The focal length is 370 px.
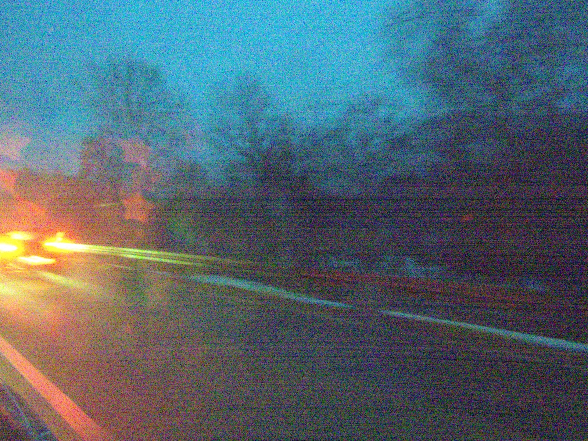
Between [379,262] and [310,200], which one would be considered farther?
[310,200]

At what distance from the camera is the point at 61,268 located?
29.5 ft

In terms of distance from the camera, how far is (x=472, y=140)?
21991 millimetres

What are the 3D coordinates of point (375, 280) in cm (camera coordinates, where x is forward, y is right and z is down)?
(2477, 556, 398)

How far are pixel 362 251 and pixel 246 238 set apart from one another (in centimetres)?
1168

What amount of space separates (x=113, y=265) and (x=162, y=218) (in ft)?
108

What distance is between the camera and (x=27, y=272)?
338 inches

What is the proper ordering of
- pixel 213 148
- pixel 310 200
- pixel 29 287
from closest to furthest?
1. pixel 29 287
2. pixel 310 200
3. pixel 213 148

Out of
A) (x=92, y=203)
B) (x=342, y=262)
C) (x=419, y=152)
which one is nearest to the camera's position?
(x=419, y=152)

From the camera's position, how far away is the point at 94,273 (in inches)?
367

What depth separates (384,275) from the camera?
23.0 metres

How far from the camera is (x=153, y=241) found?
53.6 m

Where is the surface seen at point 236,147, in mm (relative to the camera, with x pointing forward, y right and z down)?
(49563, -7649, -9480)

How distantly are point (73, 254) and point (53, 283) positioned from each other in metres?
0.75

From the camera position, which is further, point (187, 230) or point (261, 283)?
point (187, 230)

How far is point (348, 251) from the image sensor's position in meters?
23.5

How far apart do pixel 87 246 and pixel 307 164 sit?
2740cm

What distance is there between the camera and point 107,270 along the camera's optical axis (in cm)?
1283

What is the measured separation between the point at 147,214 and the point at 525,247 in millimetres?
40491

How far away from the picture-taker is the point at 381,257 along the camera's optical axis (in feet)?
82.5

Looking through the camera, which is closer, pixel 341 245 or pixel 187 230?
pixel 341 245

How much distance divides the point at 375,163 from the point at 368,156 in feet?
15.3

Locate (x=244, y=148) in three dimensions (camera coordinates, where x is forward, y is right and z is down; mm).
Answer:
(44655, -6012, -8509)
